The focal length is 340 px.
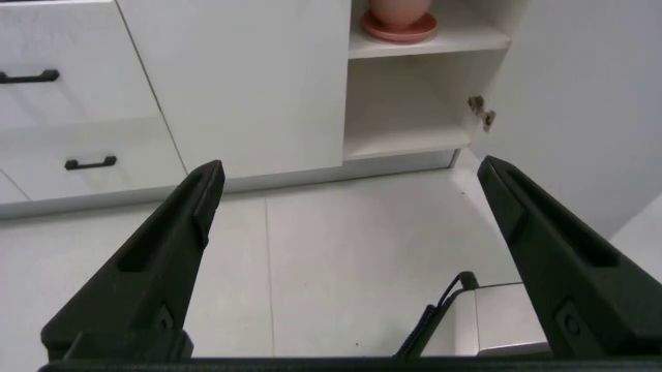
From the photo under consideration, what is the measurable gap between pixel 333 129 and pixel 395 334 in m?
0.466

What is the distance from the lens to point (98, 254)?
32.31 inches

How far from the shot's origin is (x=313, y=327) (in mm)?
715

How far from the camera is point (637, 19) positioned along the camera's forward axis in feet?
1.748

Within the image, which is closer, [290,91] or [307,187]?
[290,91]

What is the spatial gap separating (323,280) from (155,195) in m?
0.507

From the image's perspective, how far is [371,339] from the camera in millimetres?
704

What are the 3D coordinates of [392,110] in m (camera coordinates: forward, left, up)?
(1.018, -0.179, 0.243)

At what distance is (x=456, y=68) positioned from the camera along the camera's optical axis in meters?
0.937

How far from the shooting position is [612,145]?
60.5 cm

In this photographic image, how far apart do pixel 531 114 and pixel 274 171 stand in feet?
1.963

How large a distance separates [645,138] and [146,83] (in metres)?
0.875

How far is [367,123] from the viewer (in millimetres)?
983

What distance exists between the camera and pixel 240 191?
94.6 cm

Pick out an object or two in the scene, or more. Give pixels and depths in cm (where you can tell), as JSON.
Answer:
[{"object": "pink bowl", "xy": [398, 8]}, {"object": "red plate", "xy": [395, 33], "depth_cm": 72.3}]

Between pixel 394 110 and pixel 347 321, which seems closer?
pixel 347 321

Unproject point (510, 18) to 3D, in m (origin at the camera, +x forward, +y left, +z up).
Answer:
(0.742, -0.387, 0.379)
